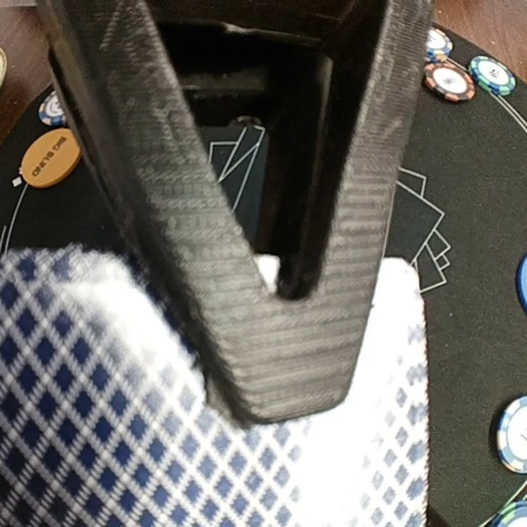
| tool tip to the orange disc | 23.9 centimeters |
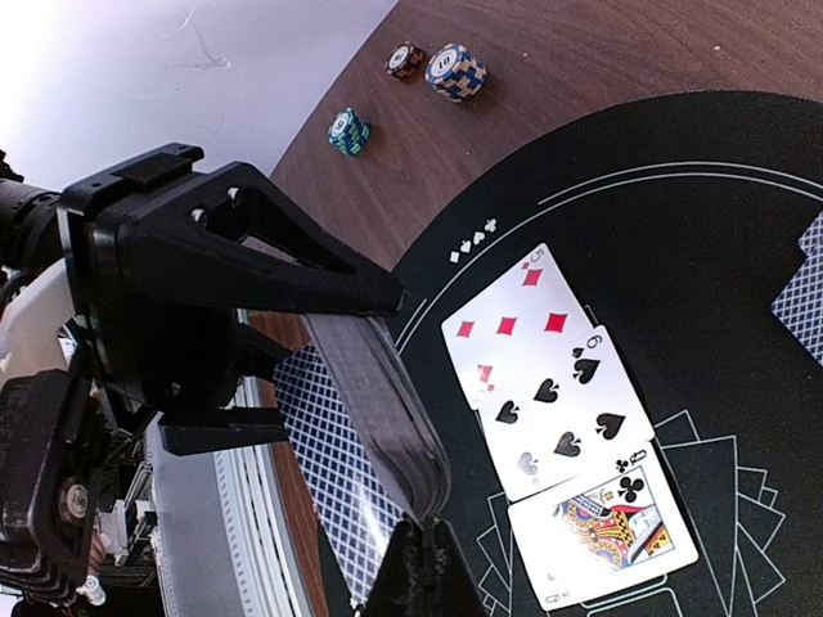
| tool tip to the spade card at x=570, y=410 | 13.1 centimeters |
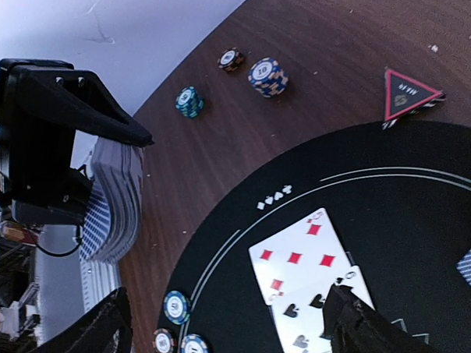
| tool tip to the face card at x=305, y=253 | 14.3 centimeters |
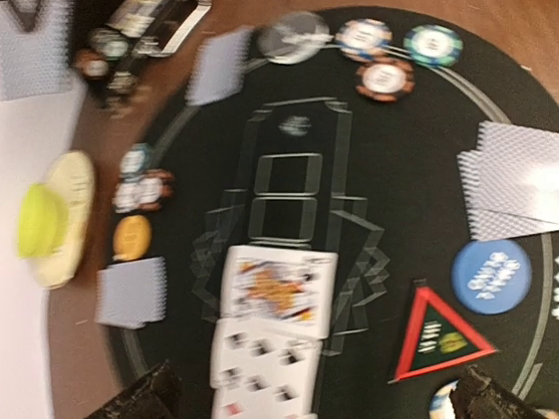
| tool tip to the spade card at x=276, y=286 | 15.3 centimeters |
